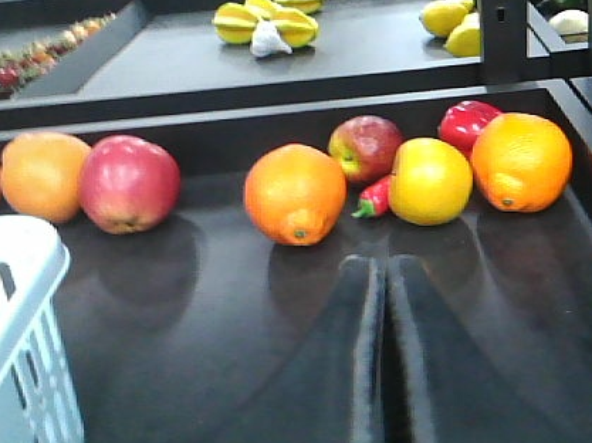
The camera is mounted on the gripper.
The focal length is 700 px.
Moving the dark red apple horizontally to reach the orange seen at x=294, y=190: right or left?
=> right
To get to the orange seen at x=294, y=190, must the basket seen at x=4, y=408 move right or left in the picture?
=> right
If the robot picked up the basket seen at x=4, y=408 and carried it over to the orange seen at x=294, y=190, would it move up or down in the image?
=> up
